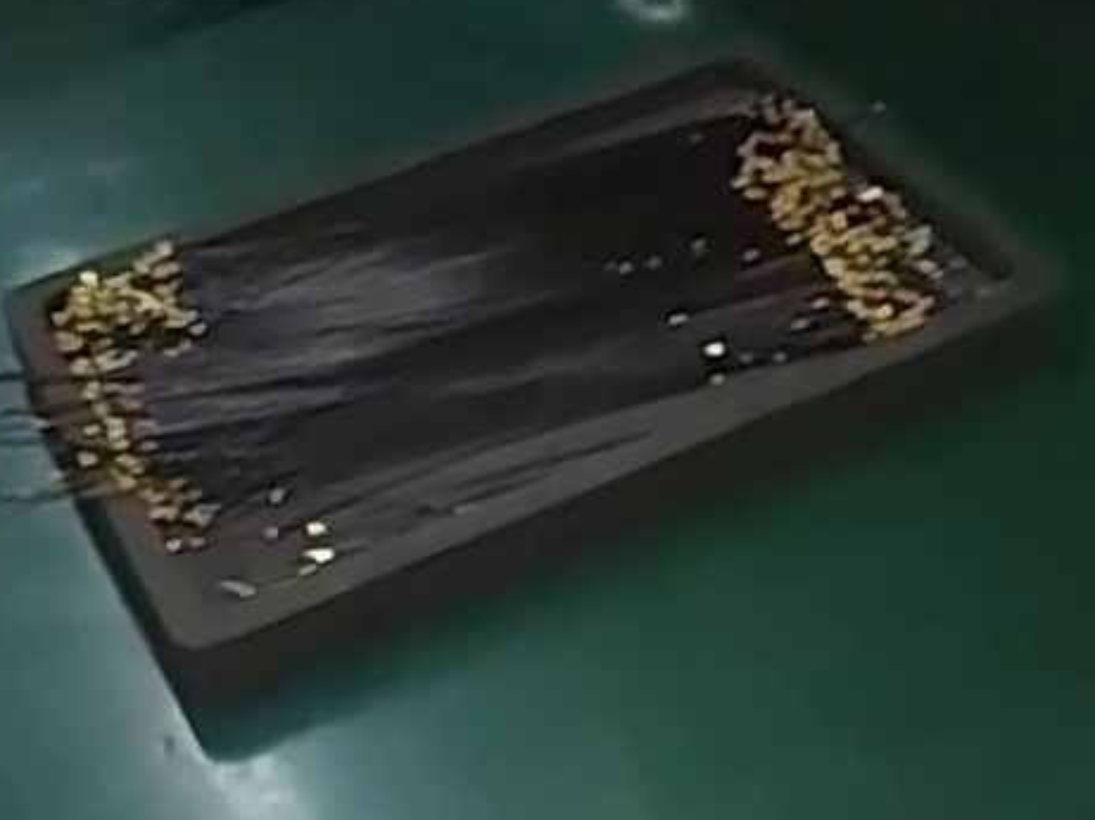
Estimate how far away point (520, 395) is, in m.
0.463
